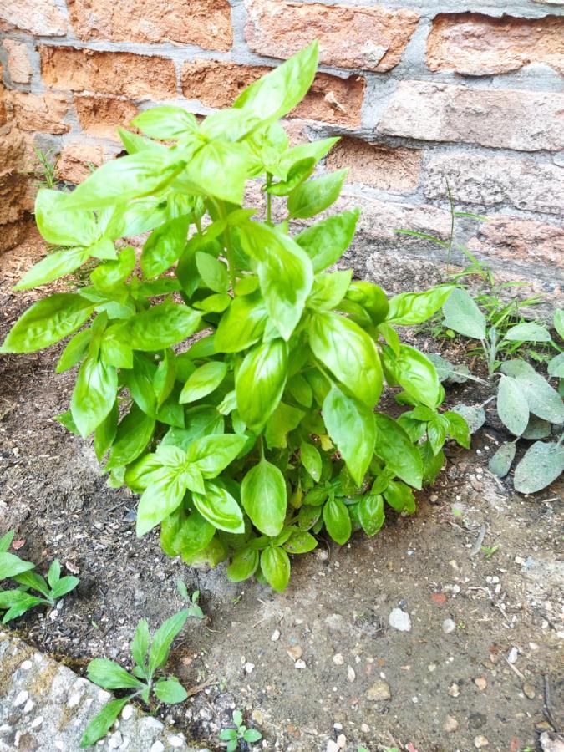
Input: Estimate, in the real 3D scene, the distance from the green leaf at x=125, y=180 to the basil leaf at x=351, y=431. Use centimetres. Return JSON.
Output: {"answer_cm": 25.1}
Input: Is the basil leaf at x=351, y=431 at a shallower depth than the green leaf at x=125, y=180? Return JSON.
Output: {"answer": false}
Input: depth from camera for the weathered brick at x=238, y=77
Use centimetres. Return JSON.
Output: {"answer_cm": 103.5}
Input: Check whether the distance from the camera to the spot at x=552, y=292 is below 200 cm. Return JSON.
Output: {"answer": true}
